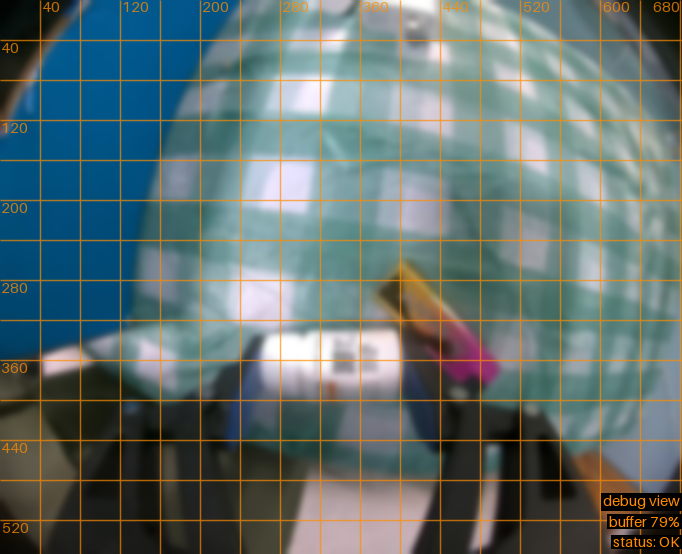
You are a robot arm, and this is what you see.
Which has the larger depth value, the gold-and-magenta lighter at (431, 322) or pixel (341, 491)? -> pixel (341, 491)
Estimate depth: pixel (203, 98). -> 12.8 cm
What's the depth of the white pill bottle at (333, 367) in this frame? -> 10.0 cm
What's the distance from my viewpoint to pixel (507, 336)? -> 11.4 cm
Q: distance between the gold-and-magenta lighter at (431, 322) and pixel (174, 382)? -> 15.2 cm
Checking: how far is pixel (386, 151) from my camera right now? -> 11.9 cm
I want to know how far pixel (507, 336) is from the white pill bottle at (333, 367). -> 9.4 cm
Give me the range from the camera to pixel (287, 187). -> 12.4 cm
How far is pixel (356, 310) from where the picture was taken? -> 12.2 cm
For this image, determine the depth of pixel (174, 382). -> 13.3 cm
